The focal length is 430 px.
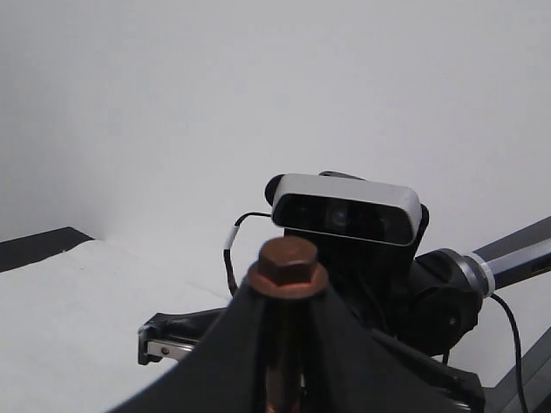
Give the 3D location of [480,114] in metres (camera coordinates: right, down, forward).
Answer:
(0.285, -0.128, 0.597)

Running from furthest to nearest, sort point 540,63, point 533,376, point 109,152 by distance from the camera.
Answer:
point 109,152, point 540,63, point 533,376

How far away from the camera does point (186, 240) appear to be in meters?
0.81

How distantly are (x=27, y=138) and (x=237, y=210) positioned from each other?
45.8cm

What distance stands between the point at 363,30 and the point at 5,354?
0.62 meters

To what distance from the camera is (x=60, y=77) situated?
0.80 meters

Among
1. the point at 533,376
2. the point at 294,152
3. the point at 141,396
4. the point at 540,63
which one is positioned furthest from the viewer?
the point at 294,152

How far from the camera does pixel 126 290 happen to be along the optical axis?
0.73 metres

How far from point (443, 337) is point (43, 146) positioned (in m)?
0.82

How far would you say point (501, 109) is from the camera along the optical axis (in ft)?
1.93

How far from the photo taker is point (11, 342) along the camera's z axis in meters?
0.52

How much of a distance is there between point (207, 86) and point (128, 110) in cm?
16.3

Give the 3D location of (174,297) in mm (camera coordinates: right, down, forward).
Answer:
(-177, 160, 766)

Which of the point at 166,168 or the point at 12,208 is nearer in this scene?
the point at 166,168

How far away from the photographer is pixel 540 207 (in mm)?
607

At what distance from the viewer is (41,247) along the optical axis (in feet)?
2.49

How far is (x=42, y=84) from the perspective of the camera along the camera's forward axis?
2.686ft

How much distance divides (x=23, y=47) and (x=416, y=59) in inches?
28.21

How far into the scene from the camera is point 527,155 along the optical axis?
1.947ft

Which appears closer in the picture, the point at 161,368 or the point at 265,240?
the point at 161,368

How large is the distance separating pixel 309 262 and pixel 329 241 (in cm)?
13.9

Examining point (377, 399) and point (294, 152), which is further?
point (294, 152)

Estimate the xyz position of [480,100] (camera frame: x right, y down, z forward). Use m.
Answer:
(0.283, -0.147, 0.593)
